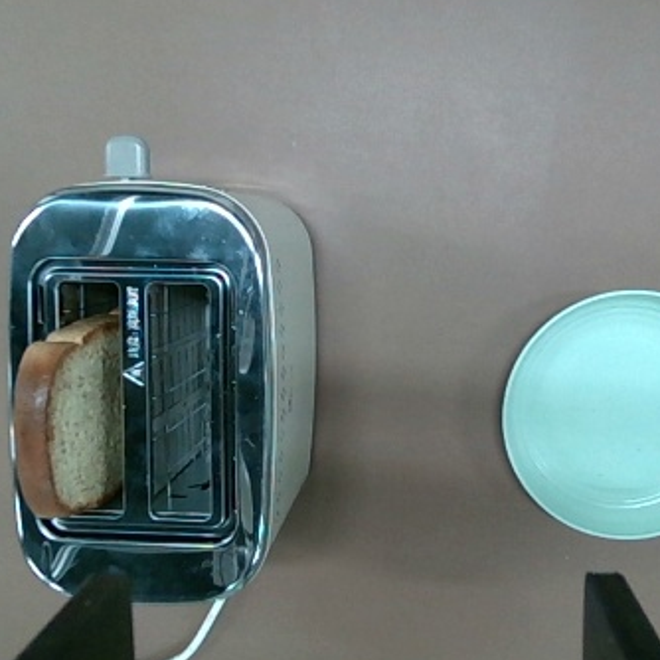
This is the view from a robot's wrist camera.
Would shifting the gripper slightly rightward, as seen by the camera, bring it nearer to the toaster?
no

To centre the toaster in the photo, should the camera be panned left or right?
left

